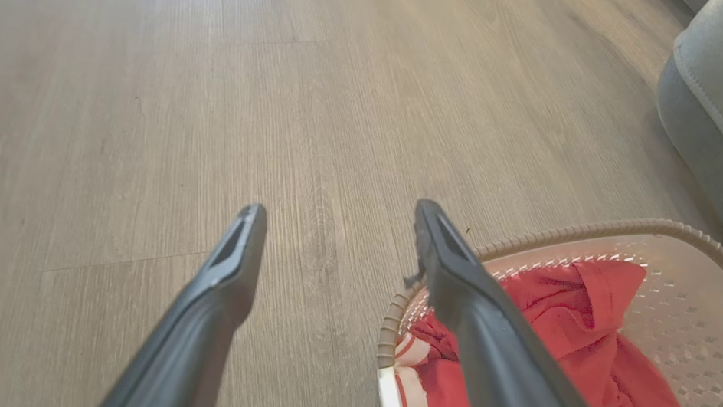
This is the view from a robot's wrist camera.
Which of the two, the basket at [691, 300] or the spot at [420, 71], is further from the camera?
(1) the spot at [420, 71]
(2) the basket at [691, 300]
(1) the spot at [420, 71]
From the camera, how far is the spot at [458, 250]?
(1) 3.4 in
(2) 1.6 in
(1) 3.4 in
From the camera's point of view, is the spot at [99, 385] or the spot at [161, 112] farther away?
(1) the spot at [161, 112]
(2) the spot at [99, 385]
(1) the spot at [161, 112]
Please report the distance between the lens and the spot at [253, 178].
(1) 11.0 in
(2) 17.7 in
(2) 17.7 in
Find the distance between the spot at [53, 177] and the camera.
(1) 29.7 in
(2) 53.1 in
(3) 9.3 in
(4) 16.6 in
(4) 16.6 in
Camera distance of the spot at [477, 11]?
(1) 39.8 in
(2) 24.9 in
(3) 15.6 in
(2) 24.9 in
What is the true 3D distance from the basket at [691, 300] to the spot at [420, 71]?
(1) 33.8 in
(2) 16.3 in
(2) 16.3 in
